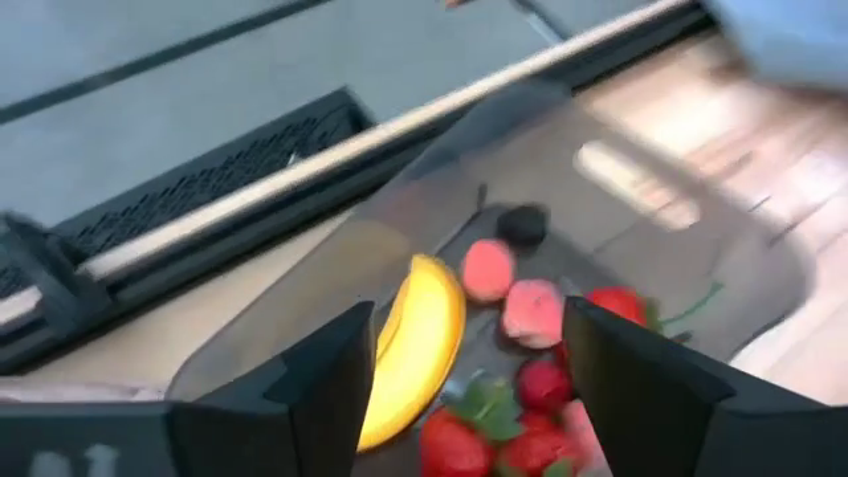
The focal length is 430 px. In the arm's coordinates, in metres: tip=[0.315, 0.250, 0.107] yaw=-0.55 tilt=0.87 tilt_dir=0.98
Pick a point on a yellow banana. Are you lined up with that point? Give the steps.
Yellow banana: pixel (418, 346)
Where the gripper would land if lowered straight down: (443, 386)
Gap right in the image: about -0.010 m
Gap up in the image: about 0.015 m
Image right, in the arm's axes = (cos(yaw), sin(yaw)) = (cos(-0.55), sin(-0.55)) = (0.853, -0.523)
Image up, in the arm's axes = (-sin(yaw), cos(yaw)) = (0.523, 0.853)
Move = gap right * image right + gap up * image up = -0.010 * (0.853, -0.523) + 0.015 * (0.523, 0.853) = (-0.001, 0.018) m
Target = tip + move = (0.315, 0.250) + (-0.001, 0.018) = (0.314, 0.268) m
Distance to move = sqrt((-0.001)^2 + 0.018^2) = 0.018 m
Lined up (within 0.02 m)? 0.018 < 0.02, so yes
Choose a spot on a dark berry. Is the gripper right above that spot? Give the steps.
Dark berry: pixel (522, 227)
Where the gripper would land if lowered straight down: (443, 386)
Gap right in the image: about 0.046 m
Gap up in the image: about 0.086 m
Image right, in the arm's axes = (cos(yaw), sin(yaw)) = (cos(-0.55), sin(-0.55)) = (0.853, -0.523)
Image up, in the arm's axes = (-sin(yaw), cos(yaw)) = (0.523, 0.853)
Move = gap right * image right + gap up * image up = 0.046 * (0.853, -0.523) + 0.086 * (0.523, 0.853) = (0.084, 0.049) m
Target = tip + move = (0.315, 0.250) + (0.084, 0.049) = (0.399, 0.299) m
Distance to move = sqrt(0.084^2 + 0.049^2) = 0.097 m
Lined up (within 0.02 m)? 0.097 >= 0.02, so no
